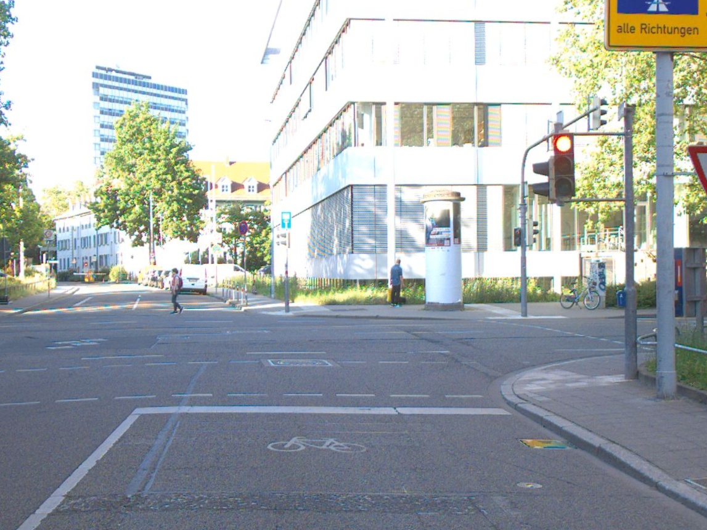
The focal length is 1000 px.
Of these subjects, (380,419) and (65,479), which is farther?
(380,419)

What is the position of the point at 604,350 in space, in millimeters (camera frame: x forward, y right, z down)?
(19088, 4789, 1548)

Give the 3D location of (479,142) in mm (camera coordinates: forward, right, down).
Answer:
(50140, 6300, -5878)

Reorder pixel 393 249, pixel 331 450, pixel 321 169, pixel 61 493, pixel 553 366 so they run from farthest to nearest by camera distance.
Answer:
pixel 321 169, pixel 393 249, pixel 553 366, pixel 331 450, pixel 61 493

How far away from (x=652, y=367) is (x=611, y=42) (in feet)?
15.0

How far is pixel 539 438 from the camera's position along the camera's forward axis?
9.90 meters

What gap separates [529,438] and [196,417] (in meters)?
3.42

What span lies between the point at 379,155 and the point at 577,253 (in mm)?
10710

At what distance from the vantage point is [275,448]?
8.74 meters

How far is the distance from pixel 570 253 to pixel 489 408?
38.2m

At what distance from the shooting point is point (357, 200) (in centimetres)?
4719

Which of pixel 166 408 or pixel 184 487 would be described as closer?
pixel 184 487

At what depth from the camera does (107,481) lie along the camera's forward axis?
24.1 ft

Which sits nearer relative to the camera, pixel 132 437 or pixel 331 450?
pixel 331 450

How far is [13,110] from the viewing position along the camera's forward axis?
4412 centimetres

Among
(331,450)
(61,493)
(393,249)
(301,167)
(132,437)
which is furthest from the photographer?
(301,167)

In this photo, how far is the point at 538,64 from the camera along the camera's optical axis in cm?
4862

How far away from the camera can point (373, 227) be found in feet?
155

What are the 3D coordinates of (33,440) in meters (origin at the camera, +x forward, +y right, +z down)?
(9.39, -3.05, 1.60)

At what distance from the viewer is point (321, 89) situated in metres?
57.8

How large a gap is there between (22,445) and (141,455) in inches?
59.5

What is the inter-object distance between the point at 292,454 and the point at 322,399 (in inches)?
147

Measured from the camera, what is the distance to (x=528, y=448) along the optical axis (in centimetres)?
908
